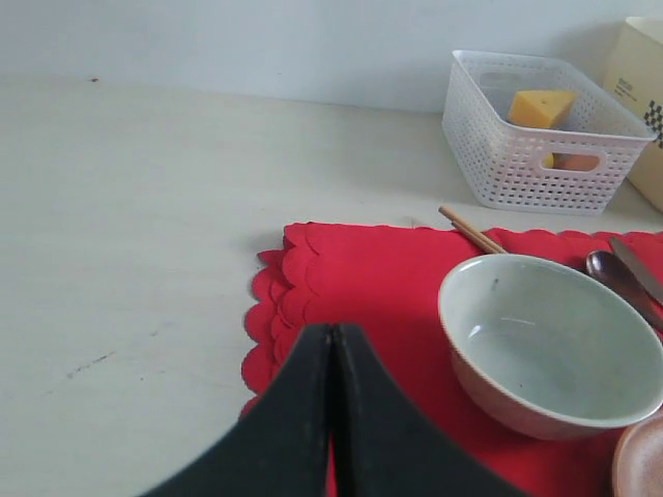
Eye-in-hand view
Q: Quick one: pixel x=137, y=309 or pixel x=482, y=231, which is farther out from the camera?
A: pixel x=482, y=231
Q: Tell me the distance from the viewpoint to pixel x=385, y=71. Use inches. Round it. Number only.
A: 25
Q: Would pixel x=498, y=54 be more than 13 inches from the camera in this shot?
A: Yes.
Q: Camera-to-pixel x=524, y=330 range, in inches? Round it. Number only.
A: 14
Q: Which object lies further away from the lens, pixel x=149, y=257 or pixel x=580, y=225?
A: pixel x=580, y=225
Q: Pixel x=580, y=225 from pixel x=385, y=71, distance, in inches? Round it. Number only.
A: 12
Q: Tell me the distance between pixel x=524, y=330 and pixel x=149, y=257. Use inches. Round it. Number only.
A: 11
